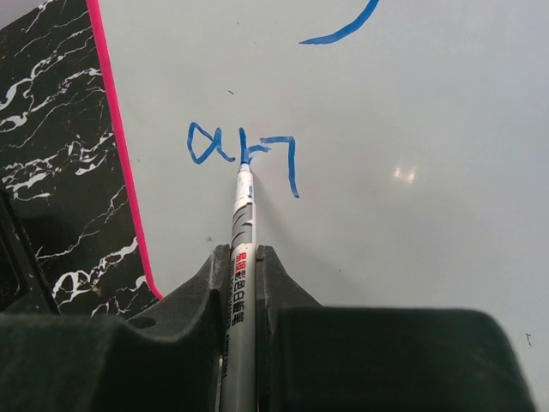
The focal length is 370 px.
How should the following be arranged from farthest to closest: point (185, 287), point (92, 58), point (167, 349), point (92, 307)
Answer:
point (92, 58) > point (92, 307) > point (185, 287) > point (167, 349)

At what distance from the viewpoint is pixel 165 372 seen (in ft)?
0.15

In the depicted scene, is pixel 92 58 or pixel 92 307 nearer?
pixel 92 307

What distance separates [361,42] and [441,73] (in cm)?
3.2

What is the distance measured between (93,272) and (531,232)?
32.6 centimetres

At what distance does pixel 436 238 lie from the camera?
18.0cm

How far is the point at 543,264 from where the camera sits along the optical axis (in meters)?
0.17

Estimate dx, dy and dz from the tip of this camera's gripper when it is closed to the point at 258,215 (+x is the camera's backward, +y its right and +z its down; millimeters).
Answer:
(-57, 3, -14)

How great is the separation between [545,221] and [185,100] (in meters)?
0.17

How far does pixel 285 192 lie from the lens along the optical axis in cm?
19.3

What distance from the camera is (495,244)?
0.17 m

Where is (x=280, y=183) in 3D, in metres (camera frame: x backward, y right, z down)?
(-0.190, 0.003, -0.012)

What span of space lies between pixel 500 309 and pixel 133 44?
0.22 m

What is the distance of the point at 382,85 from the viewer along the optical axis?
0.488ft

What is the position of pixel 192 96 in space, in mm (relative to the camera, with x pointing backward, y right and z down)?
(-176, -39, -52)

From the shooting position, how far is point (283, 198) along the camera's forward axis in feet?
0.64

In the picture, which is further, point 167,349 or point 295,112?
point 295,112

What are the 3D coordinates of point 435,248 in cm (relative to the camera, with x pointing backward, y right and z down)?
(-18.4, 7.9, 2.1)

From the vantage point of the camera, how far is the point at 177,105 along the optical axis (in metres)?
0.18

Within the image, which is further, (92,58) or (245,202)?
(92,58)

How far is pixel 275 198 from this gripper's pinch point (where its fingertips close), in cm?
5.5

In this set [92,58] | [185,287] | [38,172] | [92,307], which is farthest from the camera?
[92,58]

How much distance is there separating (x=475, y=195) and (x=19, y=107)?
0.47 meters

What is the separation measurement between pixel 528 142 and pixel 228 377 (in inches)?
5.48

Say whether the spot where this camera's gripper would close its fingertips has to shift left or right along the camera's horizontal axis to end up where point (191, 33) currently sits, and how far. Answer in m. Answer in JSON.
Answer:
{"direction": "left", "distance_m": 0.024}

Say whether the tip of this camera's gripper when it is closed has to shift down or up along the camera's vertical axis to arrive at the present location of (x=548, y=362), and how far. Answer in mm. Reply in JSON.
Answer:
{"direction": "down", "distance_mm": 64}

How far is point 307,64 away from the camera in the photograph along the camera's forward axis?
0.15 meters
